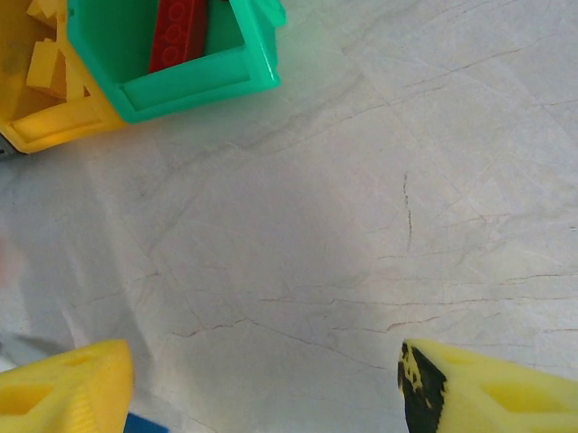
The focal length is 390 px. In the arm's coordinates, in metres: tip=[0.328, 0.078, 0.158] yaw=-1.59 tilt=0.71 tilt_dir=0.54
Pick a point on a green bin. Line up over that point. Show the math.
Green bin: pixel (243, 80)
Spot straight below the gripper: (368, 303)
Error right in the image ~ -0.063 m
Error up in the image ~ 0.135 m
Image right, in the arm's axes = (cos(yaw), sin(yaw)) = (cos(-1.59), sin(-1.59)) = (-0.019, -1.000)
Image up, in the arm's axes = (-sin(yaw), cos(yaw)) = (1.000, -0.019)
Move = error right * image right + error up * image up = -0.063 * (-0.019, -1.000) + 0.135 * (1.000, -0.019) = (0.136, 0.060) m
Target = tip + move = (0.328, 0.078) + (0.136, 0.060) = (0.464, 0.138) m
Length of the move = sqrt(0.136**2 + 0.060**2) = 0.149 m
Lined up already (within 0.02 m)? 0.149 >= 0.02, so no
